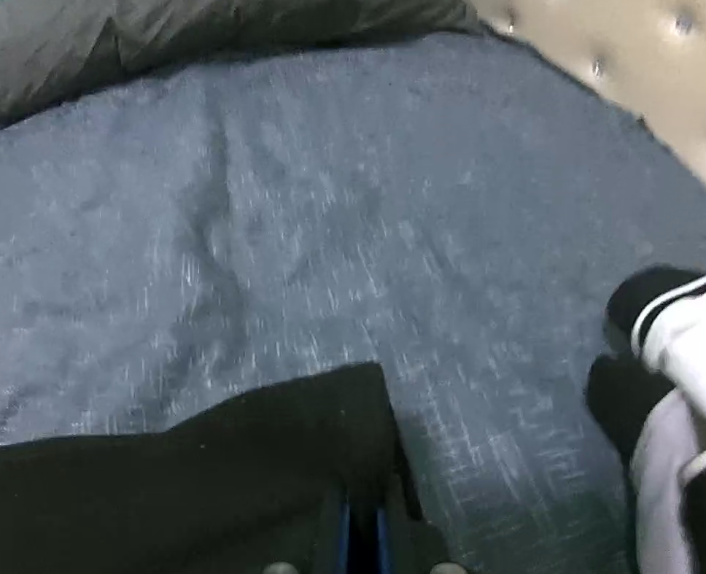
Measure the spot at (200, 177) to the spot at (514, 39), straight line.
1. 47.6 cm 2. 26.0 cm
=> 1. 47.6 cm
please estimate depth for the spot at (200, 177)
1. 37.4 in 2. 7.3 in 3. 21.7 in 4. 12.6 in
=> 4. 12.6 in
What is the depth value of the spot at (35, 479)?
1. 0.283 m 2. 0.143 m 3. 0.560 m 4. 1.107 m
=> 2. 0.143 m
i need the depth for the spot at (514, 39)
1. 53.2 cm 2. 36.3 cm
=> 1. 53.2 cm
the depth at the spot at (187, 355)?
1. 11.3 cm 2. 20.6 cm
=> 2. 20.6 cm
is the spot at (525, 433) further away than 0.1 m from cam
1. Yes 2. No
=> 1. Yes
